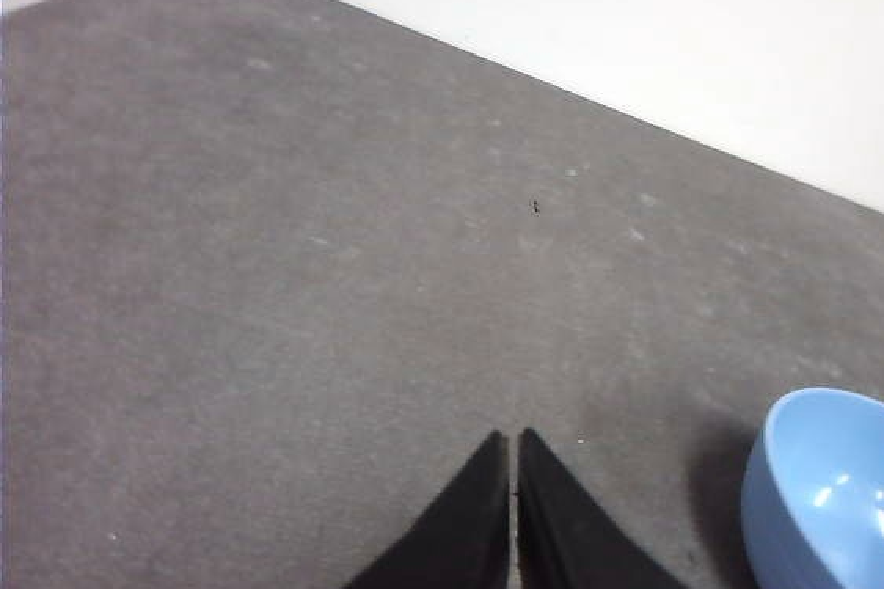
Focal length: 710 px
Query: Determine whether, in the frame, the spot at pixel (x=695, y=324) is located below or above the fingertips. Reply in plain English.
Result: The spot at pixel (x=695, y=324) appears above the fingertips in the frame.
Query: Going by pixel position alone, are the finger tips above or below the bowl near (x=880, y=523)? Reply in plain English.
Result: In the image, the finger tips are above the bowl near (x=880, y=523).
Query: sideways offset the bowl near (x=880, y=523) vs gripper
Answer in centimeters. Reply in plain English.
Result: 15.8 cm right, roughly.
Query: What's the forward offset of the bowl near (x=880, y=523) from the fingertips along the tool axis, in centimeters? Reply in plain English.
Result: Looks like 15.0 cm.
